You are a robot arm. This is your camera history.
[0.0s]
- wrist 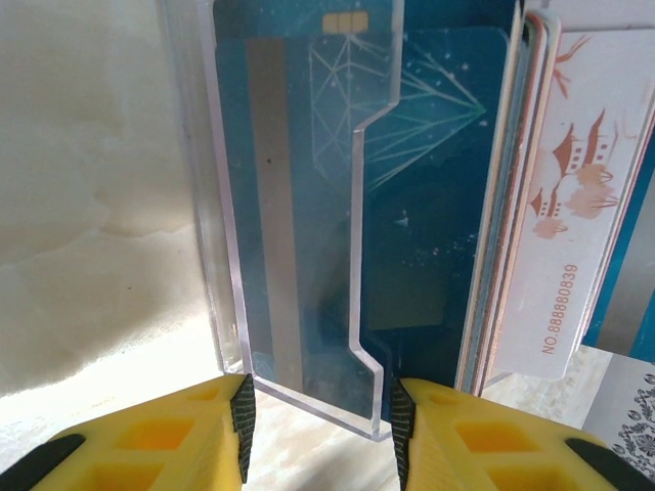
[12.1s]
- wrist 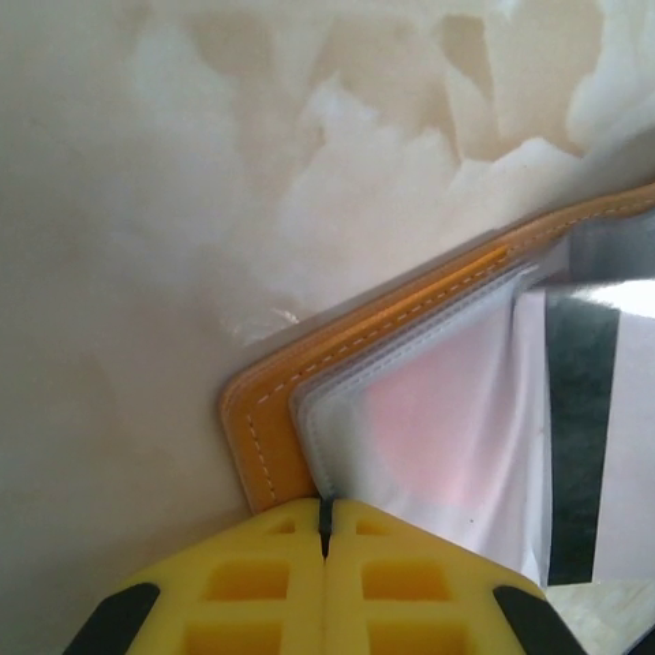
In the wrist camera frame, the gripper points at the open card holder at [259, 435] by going up.
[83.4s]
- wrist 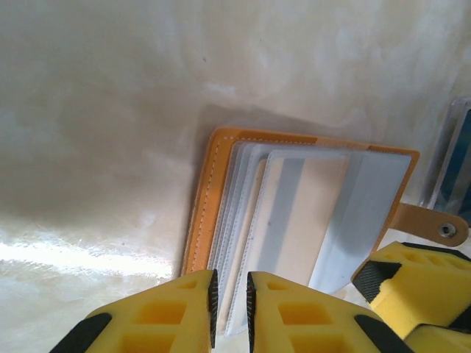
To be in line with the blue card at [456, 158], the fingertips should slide 16.9 cm to the right.
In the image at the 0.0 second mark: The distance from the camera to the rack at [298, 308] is 8.8 cm.
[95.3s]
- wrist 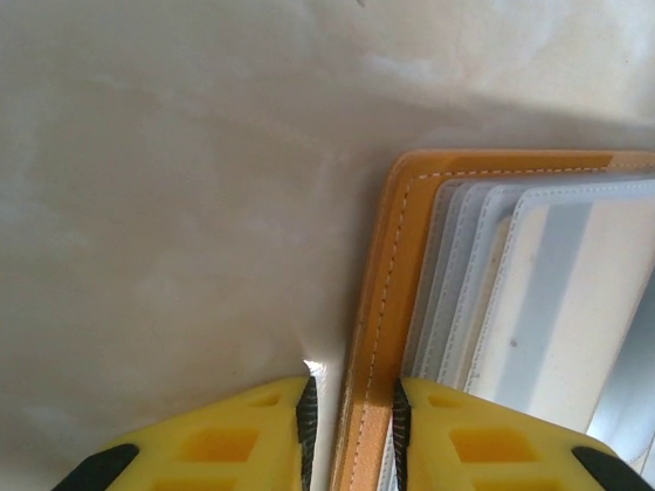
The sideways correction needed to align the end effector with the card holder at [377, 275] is 0.4 cm to the right.
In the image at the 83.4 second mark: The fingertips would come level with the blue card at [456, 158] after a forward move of 13.3 cm.
